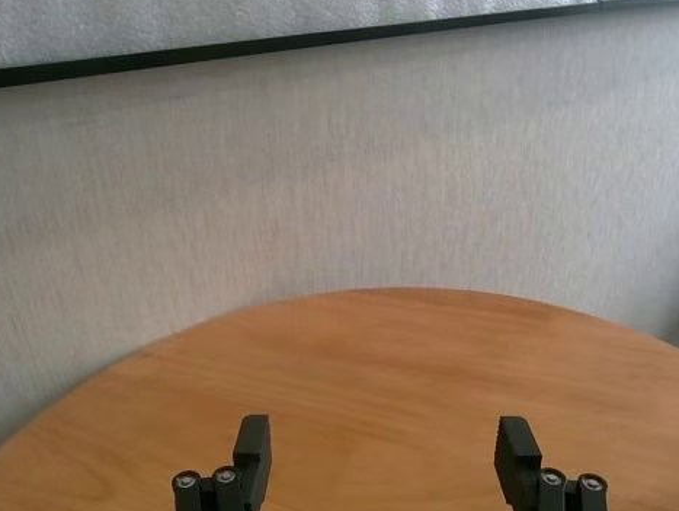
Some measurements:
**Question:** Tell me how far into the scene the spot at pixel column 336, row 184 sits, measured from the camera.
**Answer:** 0.613 m.

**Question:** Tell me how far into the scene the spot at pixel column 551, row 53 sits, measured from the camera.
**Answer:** 0.775 m.

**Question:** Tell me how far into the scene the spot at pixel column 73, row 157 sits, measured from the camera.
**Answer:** 0.441 m.

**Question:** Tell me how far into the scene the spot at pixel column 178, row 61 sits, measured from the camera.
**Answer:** 0.445 m.

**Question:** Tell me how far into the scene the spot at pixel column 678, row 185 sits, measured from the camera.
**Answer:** 1.198 m.

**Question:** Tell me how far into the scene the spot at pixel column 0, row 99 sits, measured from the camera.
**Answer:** 0.399 m.

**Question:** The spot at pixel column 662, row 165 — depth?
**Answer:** 1.118 m.

